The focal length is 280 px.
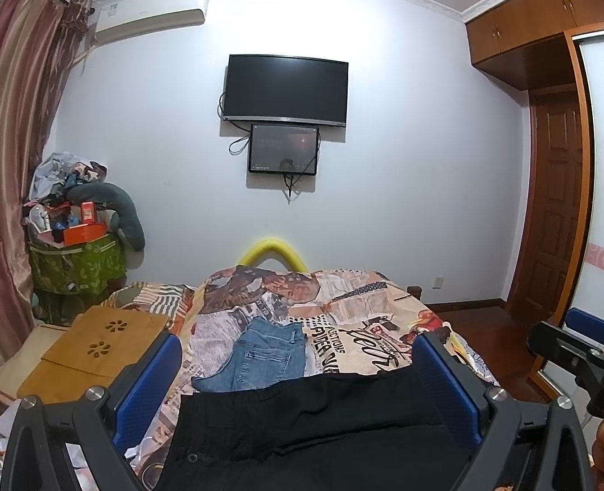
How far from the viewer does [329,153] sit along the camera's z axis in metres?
1.643

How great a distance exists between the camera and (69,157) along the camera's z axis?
1.277m

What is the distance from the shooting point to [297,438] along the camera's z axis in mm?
349

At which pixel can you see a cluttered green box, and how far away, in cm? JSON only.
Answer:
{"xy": [79, 263], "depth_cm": 114.8}

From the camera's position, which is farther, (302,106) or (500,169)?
(500,169)

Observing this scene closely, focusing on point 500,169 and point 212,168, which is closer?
point 212,168

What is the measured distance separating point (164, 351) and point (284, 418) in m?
0.394

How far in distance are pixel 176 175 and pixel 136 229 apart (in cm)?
42.4

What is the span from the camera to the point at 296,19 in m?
1.382

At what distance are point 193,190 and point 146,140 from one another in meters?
0.473

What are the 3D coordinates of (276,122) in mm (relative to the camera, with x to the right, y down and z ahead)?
(-145, -723, 1509)

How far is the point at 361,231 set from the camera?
1791 mm

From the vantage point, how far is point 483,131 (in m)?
1.713

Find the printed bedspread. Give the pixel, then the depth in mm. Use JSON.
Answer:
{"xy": [341, 299], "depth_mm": 907}

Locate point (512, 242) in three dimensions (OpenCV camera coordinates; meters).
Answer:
(1.917, -0.052, 1.989)

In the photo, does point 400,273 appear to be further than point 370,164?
Yes

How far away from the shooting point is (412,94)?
1597mm

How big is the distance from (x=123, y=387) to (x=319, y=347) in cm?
65.5

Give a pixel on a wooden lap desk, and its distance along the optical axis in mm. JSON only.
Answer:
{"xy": [97, 344], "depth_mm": 610}

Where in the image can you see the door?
[557,209]

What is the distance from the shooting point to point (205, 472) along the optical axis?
28.8 centimetres
